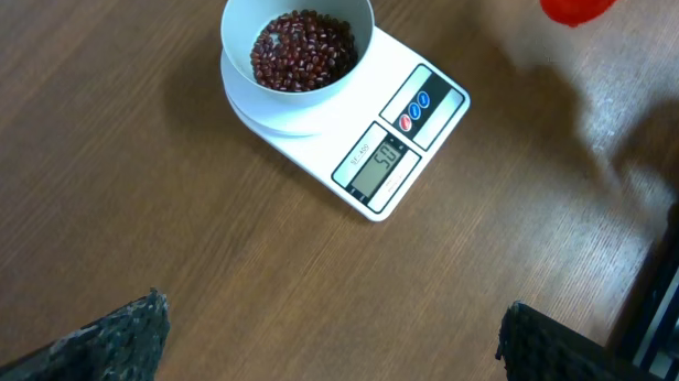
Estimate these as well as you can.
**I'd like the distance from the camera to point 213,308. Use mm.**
319 mm

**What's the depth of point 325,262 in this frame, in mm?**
325 mm

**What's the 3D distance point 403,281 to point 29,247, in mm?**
354 mm

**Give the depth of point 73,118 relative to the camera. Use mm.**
363 mm

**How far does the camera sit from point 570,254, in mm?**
321 mm

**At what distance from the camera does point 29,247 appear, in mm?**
336 mm

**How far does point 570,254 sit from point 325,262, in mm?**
222 mm

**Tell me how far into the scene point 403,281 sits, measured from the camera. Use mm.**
320 mm

